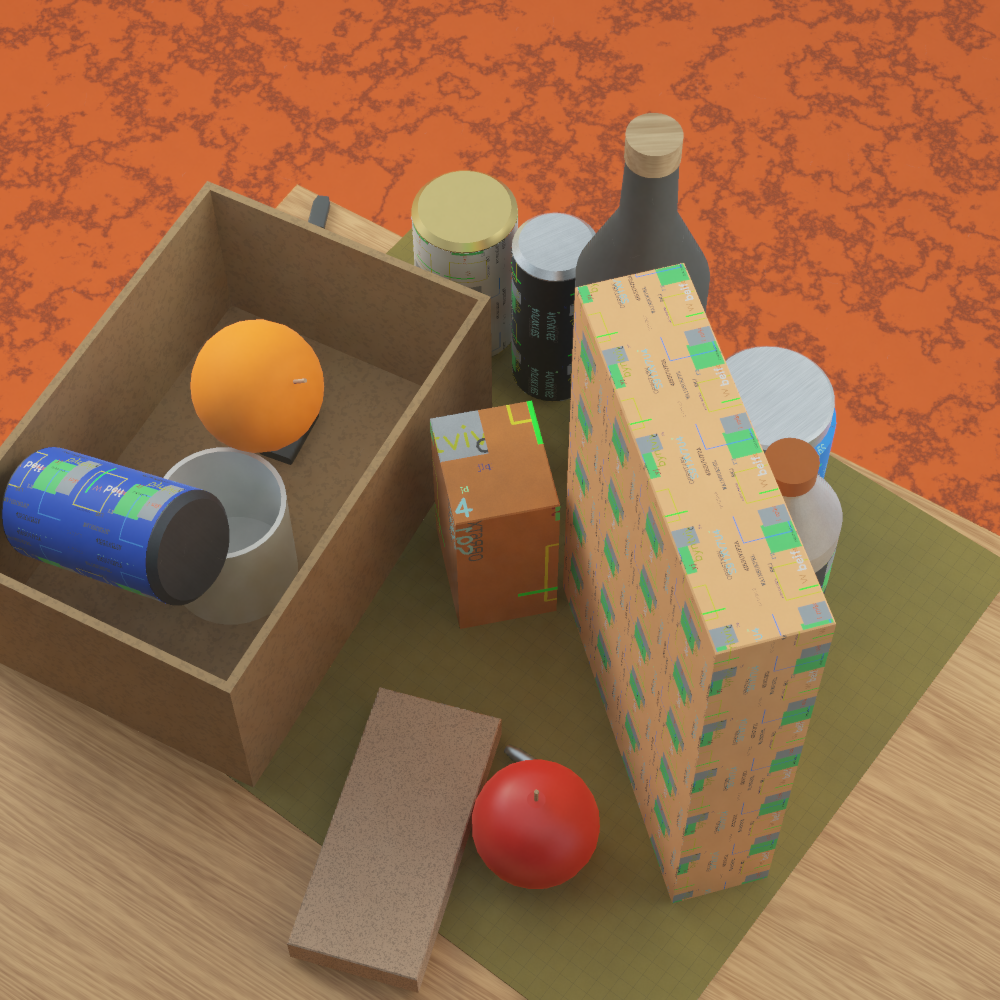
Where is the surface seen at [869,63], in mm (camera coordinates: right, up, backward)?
(495, 585, -2780)

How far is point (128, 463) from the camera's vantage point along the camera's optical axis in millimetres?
1325

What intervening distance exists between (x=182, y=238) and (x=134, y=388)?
0.100 m

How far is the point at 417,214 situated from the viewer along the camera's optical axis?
4.201 feet

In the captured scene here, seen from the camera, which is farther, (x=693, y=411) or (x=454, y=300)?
(x=454, y=300)

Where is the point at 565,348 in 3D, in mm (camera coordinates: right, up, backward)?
(41, 95, -1300)

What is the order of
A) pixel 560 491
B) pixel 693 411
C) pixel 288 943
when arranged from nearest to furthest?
pixel 693 411 → pixel 288 943 → pixel 560 491

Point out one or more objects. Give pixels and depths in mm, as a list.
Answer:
- can (469, 239): 1269 mm

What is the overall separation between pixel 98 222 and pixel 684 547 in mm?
1833

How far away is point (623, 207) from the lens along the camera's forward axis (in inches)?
43.87

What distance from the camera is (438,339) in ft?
4.272

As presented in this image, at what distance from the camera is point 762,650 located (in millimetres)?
926

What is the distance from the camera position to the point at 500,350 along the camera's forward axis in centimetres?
136.7

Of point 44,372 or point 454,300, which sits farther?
point 44,372

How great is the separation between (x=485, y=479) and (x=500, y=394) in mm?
189

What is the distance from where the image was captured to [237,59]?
2.790 m

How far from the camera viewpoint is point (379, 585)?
1.275 m

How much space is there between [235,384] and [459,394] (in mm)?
150
